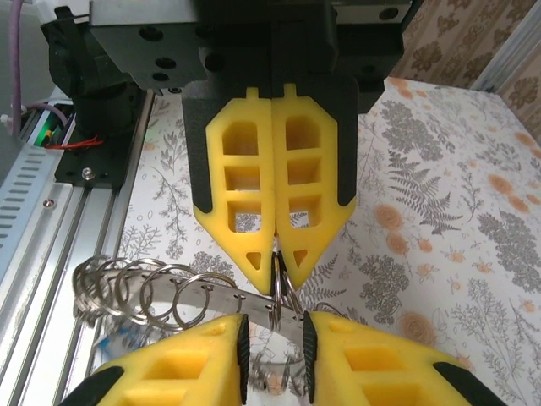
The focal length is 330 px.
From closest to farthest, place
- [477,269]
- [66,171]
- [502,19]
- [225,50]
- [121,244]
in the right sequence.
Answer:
1. [225,50]
2. [121,244]
3. [66,171]
4. [477,269]
5. [502,19]

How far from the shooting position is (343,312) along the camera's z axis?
1.119 ft

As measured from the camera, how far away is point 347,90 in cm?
9.9

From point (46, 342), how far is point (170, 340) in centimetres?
27.2

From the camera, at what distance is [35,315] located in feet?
0.927

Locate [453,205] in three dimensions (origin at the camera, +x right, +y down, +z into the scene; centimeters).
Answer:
(26.1, 0.5, 47.3)

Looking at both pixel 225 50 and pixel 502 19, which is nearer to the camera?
pixel 225 50

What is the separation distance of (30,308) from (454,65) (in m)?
0.884

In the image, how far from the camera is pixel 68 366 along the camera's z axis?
0.871 feet

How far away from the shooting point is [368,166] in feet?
1.605

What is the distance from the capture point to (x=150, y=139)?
0.434 m

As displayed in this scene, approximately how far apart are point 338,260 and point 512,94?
0.664 m

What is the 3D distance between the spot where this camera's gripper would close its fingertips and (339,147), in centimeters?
5.7

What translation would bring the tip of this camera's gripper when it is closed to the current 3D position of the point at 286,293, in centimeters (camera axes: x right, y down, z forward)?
(0.3, -0.4, 2.2)

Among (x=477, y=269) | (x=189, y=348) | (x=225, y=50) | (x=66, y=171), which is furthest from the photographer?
(x=477, y=269)

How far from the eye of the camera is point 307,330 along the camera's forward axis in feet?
0.281

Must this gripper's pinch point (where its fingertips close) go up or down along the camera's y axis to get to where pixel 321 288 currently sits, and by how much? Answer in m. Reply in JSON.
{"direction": "down", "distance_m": 0.055}

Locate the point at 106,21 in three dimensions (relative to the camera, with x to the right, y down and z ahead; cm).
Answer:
(-4.8, -5.2, 9.3)

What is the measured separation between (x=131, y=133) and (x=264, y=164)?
37.4cm

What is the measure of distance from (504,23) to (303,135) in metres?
0.823

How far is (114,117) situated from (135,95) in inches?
2.93

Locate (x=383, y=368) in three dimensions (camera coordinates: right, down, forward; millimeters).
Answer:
(24, 36, 72)

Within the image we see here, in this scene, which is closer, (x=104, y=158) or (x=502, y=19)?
(x=104, y=158)

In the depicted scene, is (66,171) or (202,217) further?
(66,171)

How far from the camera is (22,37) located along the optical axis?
505 millimetres

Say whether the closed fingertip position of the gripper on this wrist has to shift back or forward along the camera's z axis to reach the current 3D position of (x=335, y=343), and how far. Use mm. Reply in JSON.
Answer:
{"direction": "back", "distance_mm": 22}

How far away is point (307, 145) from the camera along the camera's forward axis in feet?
0.361
